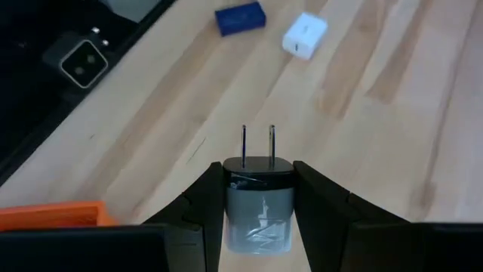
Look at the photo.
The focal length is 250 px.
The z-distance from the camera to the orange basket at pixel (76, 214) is 19.6 cm.
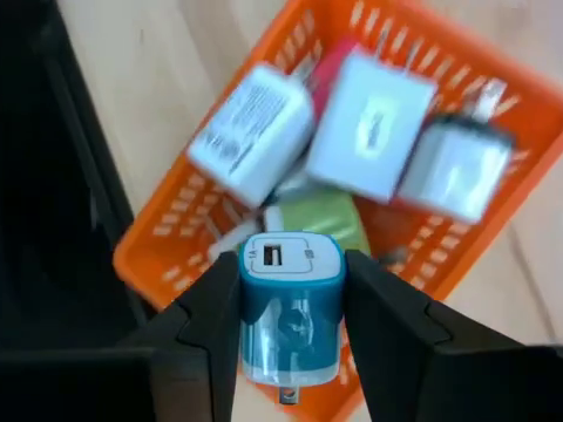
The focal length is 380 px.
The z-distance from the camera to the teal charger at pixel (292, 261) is 10.2 cm.
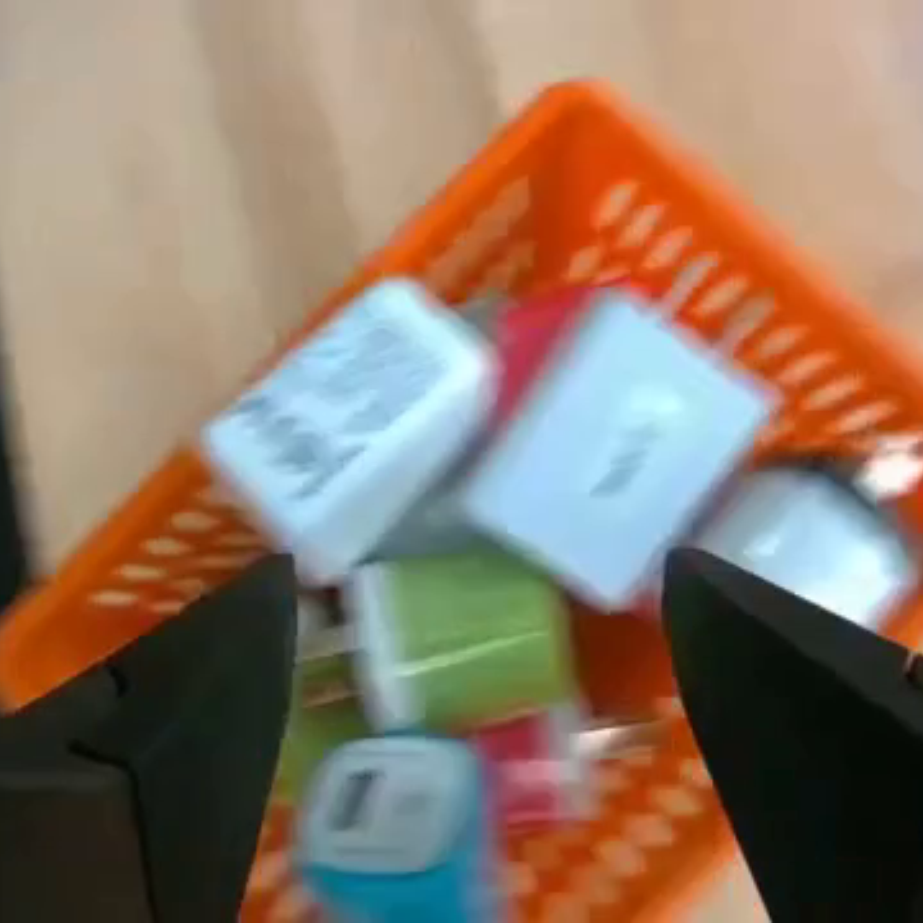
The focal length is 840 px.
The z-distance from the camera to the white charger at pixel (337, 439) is 14.0 cm.
